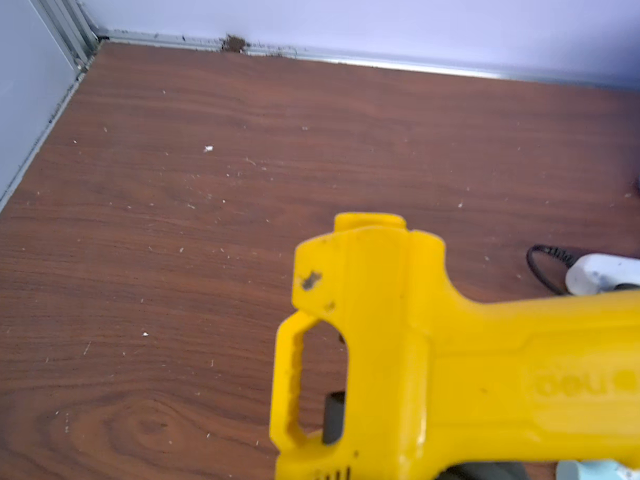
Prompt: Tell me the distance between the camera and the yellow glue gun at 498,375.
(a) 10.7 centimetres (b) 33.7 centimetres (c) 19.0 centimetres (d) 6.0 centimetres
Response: d

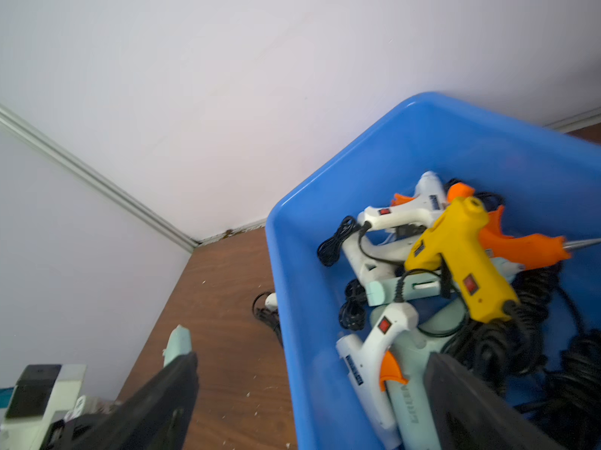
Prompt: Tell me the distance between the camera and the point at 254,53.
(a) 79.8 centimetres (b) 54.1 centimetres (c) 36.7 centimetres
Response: c

